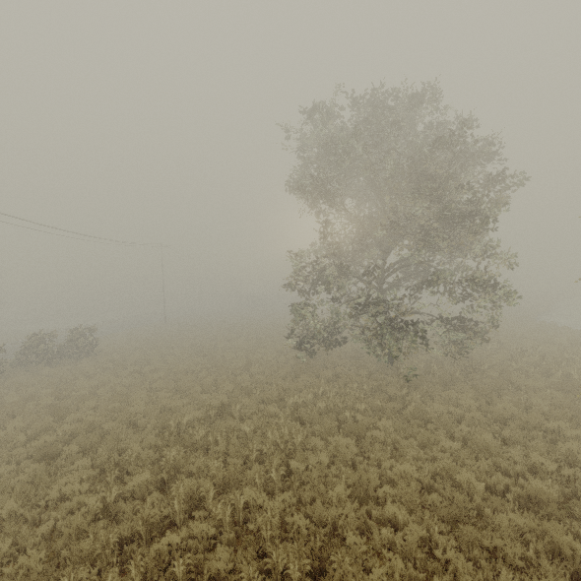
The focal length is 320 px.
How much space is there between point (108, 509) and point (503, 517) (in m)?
8.38

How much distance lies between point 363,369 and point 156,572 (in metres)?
12.9

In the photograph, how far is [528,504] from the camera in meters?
7.27

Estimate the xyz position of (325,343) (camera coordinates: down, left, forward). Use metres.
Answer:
(3.07, -1.98, 18.26)

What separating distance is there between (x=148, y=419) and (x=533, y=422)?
532 inches

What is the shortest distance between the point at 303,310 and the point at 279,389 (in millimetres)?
3823

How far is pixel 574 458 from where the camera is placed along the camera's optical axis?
849 cm

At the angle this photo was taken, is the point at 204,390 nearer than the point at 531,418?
No

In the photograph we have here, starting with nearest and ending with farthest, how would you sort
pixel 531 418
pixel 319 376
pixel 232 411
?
pixel 531 418
pixel 232 411
pixel 319 376

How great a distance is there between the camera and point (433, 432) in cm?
1052

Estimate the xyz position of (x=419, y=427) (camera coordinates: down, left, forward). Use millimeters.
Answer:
(4454, -4161, 10358)

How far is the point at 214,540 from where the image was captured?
20.7ft

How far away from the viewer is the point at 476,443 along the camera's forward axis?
9.30 meters

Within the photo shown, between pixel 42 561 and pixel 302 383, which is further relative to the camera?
pixel 302 383

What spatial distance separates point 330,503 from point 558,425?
8.28m

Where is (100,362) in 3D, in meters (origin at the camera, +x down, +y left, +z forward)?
(5.37, 14.01, 22.87)

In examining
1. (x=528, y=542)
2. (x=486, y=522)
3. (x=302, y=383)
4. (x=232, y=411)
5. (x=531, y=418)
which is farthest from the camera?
(x=302, y=383)

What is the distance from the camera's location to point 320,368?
1816cm

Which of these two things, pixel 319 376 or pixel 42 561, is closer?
pixel 42 561

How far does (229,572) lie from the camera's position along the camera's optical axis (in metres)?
5.93

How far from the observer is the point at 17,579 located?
5.72 m

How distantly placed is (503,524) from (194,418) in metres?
9.82

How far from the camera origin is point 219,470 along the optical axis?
8.24 m
